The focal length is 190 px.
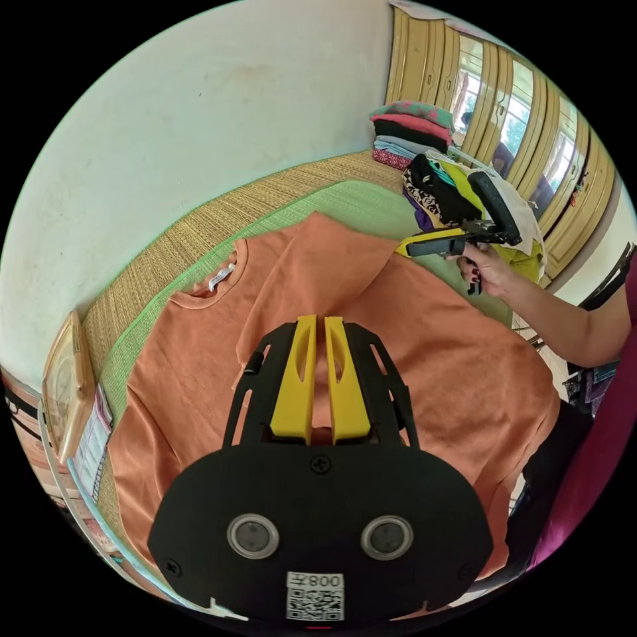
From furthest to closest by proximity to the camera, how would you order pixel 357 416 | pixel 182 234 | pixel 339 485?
pixel 182 234
pixel 357 416
pixel 339 485

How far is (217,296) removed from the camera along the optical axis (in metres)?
0.330

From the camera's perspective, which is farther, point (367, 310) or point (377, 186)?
point (377, 186)

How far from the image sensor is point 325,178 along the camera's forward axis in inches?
24.29

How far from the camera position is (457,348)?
295 mm

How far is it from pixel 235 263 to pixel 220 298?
9.4 cm

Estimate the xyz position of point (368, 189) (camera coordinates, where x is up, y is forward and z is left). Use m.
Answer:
(0.512, 0.585, -0.183)

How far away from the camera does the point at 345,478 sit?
43mm

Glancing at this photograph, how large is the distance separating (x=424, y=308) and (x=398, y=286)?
0.222 feet

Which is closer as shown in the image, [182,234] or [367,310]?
[367,310]

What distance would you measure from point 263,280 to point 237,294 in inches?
2.31

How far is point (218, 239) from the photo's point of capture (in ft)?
1.395

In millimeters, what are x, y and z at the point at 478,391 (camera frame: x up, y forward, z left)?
(-124, 259, -294)

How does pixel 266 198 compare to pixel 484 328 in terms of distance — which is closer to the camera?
pixel 484 328

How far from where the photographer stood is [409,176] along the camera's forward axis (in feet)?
1.656

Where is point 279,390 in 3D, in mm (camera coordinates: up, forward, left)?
(-28, 76, 18)

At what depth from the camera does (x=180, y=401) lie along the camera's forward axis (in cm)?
24.6

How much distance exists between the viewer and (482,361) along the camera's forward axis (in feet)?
0.927

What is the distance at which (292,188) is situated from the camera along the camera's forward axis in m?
0.564

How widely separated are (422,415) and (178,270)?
604 millimetres

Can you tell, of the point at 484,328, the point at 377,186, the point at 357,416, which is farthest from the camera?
the point at 377,186

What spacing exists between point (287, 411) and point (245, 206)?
63.4 cm
